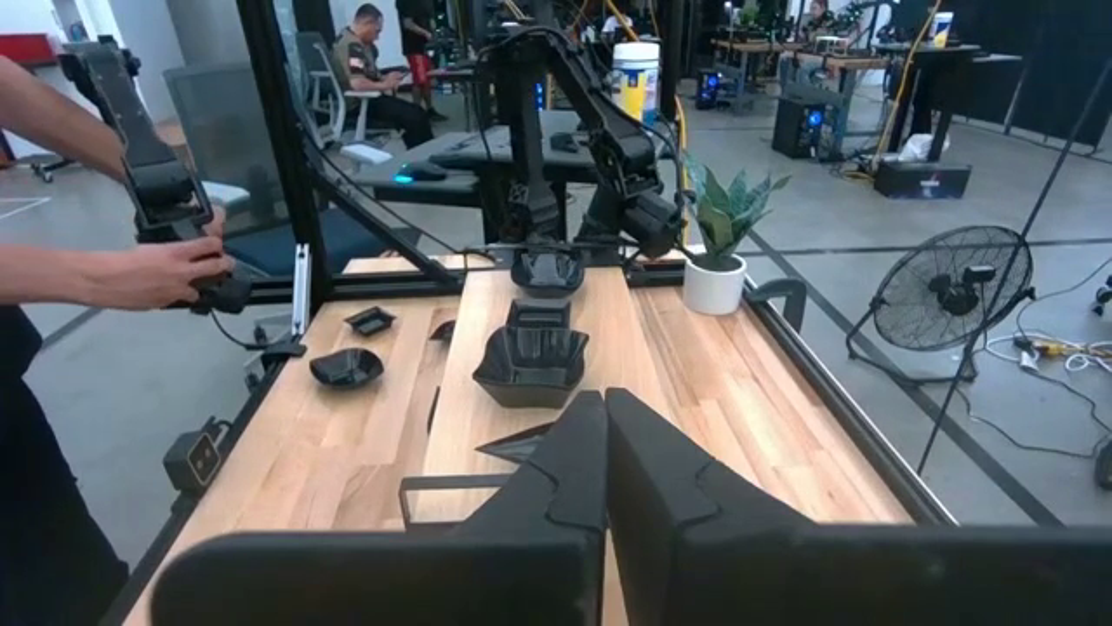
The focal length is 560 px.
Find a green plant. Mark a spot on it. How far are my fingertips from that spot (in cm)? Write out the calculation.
Where the fingertips would meet: at (606, 413), depth ≈ 10.9 cm
Green plant: at (732, 209), depth ≈ 83.0 cm
Forward = object depth - fingertip depth = 83.0 - 10.9 = 72.1 cm
Right of the fingertips ≈ 25.6 cm
Down from the fingertips ≈ -17.8 cm
Distance = √(forward² + right² + down²) = √(72.1² + 25.6² + (-17.8)²) = 78.6 cm
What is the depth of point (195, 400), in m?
2.057
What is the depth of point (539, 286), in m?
0.636
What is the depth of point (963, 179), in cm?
393.1
